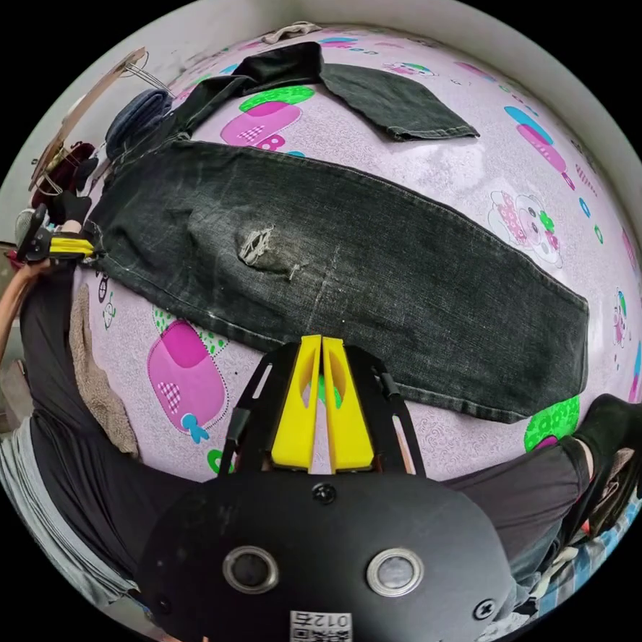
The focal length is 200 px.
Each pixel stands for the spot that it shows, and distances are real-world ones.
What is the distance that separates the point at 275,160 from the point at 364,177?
17.5cm

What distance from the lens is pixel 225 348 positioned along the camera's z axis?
32.0 cm

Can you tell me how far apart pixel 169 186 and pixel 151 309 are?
0.31m

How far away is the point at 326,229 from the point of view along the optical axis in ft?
0.99

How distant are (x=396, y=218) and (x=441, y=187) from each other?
124mm

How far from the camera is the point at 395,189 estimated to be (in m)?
0.29

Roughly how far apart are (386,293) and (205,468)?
0.47m

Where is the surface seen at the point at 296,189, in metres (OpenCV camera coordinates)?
(-0.044, -0.230, 0.316)

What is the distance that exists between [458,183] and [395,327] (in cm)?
31.1

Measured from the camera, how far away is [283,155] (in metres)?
0.32

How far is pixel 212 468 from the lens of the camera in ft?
1.01

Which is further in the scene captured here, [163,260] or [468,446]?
[163,260]

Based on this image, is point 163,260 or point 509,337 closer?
point 509,337

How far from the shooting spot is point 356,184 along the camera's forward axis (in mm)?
303

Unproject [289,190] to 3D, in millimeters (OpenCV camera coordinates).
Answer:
(-55, -228, 317)

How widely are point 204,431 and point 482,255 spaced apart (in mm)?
588

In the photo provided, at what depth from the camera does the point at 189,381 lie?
0.33 metres

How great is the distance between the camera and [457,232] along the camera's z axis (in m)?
0.28

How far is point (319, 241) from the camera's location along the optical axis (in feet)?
0.99

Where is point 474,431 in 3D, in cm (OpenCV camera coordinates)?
(26.1, 18.2, 25.3)
